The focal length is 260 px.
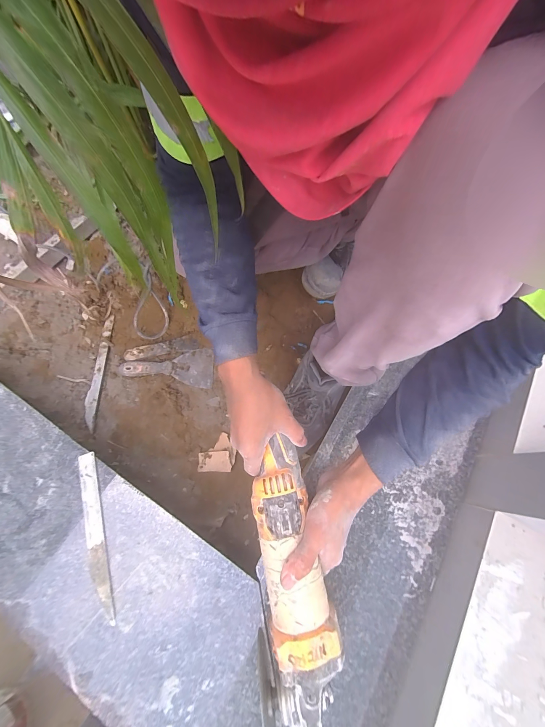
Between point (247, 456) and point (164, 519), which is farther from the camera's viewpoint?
point (164, 519)

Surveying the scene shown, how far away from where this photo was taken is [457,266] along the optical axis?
0.459ft

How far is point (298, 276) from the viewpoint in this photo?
649 mm

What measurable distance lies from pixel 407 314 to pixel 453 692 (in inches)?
15.79

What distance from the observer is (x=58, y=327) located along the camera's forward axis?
0.632 metres

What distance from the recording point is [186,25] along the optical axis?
0.120 metres

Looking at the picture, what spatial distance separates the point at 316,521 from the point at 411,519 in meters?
0.198

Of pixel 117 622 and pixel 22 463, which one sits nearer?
pixel 117 622

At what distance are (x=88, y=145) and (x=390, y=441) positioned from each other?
0.343 meters

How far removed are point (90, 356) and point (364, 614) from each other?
689mm

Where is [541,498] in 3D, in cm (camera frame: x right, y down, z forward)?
(29.7, 14.9, 29.2)

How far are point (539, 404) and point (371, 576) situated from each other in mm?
343

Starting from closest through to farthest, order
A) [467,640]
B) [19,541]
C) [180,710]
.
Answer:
[467,640]
[180,710]
[19,541]

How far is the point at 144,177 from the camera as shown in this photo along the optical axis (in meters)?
0.153

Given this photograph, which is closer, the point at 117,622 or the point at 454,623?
the point at 454,623

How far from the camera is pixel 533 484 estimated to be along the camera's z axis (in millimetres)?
310

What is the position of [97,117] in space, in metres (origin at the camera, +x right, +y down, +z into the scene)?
(-0.090, -0.126, 0.135)

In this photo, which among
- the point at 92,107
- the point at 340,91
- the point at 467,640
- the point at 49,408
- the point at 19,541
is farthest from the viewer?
the point at 49,408

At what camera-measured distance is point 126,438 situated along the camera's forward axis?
0.535 meters

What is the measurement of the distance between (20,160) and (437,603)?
1.865 ft

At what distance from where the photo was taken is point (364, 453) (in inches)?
12.34

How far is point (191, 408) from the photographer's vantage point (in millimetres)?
584

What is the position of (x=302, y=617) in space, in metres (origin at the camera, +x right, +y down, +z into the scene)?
(0.031, 0.260, 0.270)
